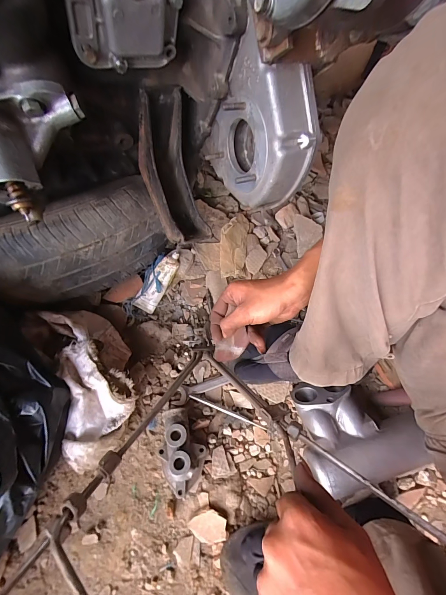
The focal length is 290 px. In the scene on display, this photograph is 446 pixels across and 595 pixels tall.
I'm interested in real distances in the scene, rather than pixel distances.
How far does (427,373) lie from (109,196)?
48.0cm

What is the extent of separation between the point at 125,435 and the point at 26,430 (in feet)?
0.466

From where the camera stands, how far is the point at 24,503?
0.366m

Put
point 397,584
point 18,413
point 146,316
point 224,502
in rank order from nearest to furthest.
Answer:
1. point 397,584
2. point 18,413
3. point 224,502
4. point 146,316

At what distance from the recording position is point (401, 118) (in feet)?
0.471

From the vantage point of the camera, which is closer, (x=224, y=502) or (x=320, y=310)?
(x=320, y=310)

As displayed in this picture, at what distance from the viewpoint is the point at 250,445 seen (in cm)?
49.0

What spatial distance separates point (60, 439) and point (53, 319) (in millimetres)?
182

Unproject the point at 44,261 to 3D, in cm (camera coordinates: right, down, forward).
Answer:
(-26.5, -5.3, 43.2)

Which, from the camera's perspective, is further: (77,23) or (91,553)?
(91,553)

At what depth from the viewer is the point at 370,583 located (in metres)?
0.160

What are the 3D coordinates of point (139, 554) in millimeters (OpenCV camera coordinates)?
(-119, 367, 415)

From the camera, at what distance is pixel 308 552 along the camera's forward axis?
0.171m

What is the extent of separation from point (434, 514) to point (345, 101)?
1.002m

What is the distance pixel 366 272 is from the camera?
220 mm

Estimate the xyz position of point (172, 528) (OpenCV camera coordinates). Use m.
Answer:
(-0.075, 0.342, 0.430)

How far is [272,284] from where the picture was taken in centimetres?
36.5

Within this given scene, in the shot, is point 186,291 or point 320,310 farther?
point 186,291

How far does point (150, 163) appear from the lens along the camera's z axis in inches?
17.68

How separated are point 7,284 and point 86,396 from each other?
8.13 inches

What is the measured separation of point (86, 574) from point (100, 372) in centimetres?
27.4

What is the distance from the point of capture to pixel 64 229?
1.397ft

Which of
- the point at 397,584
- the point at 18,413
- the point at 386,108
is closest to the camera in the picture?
the point at 386,108
